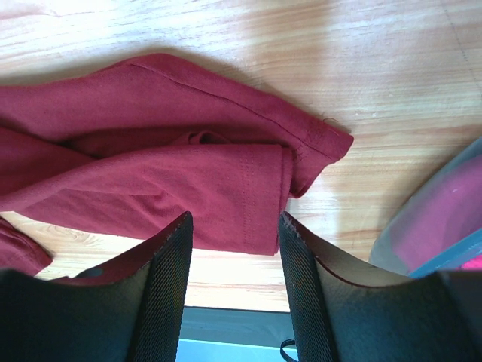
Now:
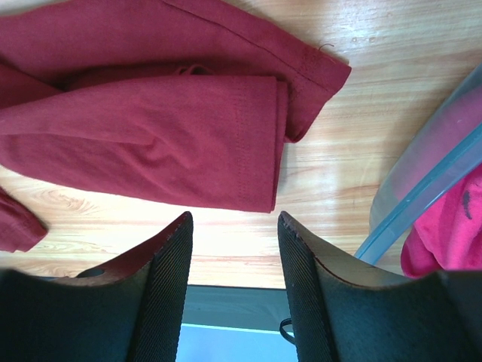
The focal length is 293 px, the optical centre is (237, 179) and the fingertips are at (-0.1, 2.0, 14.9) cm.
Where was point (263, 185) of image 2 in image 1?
[267, 234]
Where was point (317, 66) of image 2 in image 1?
[321, 138]
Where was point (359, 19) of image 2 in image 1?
[362, 96]
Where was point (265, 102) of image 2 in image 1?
[271, 169]
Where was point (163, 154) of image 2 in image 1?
[171, 205]
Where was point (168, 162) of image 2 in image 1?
[175, 212]
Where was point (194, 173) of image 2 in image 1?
[201, 221]
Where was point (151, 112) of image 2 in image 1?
[160, 172]
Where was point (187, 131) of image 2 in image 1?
[194, 187]
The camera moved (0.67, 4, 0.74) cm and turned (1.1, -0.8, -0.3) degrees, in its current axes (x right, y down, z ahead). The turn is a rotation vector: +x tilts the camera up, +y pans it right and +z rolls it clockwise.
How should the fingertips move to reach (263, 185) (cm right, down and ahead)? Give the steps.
Same point in image 1: (267, 234)
Lens distortion: small
With the camera's turn undone = (267, 234) rotated by (-1.1, 0.8, 0.3) degrees = (271, 240)
Disparity in y = 240 - 185 = 55 px
Pixels from centre = 240 - 179 = 61 px
Depth = (focal length · move down - pixels from centre · move ahead) / disparity = (293 · 4 - 61 · 0.74) / 55 = (1172 - 45.14) / 55 = 1126.86 / 55 = 20.5 cm
Right of the camera = (x - centre x) · depth / focal length = (263 - 237) · 20.5 / 293 = 1.8 cm
Down from the camera = (y - centre y) · depth / focal length = (185 - 179) · 20.5 / 293 = 0.4 cm
Offset = (right, down, depth) - fingertips = (1.8, 0.4, 20.5) - (-0.1, 2.0, 14.9) = (1.9, -1.6, 5.6) cm
Between the fingers? no
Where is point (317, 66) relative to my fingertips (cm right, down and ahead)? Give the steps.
Same point in image 1: (321, 138)
Lens distortion: small
With the camera's turn undone = (321, 138) rotated by (-1.1, 0.8, 0.3) degrees = (325, 144)
Disparity in y = 144 - 66 = 78 px
Pixels from centre = 144 - 179 = -35 px
Depth = (focal length · move down - pixels from centre · move ahead) / disparity = (293 · 4 - (-35) · 0.74) / 78 = (1172 - (-25.9)) / 78 = 1197.9 / 78 = 15.4 cm
Right of the camera = (x - centre x) · depth / focal length = (317 - 237) · 15.4 / 293 = 4.2 cm
Down from the camera = (y - centre y) · depth / focal length = (66 - 179) · 15.4 / 293 = -5.9 cm
Offset = (right, down, depth) - fingertips = (4.2, -5.9, 15.4) - (-0.1, 2.0, 14.9) = (4.3, -7.9, 0.5) cm
Between the fingers? no
